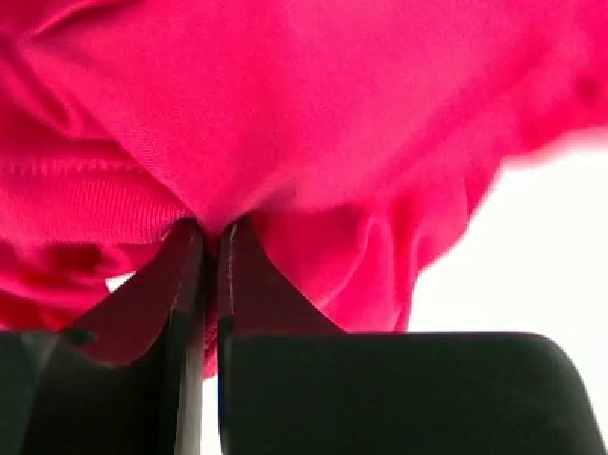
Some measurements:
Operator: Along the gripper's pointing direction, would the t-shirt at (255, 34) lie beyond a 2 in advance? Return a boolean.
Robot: false
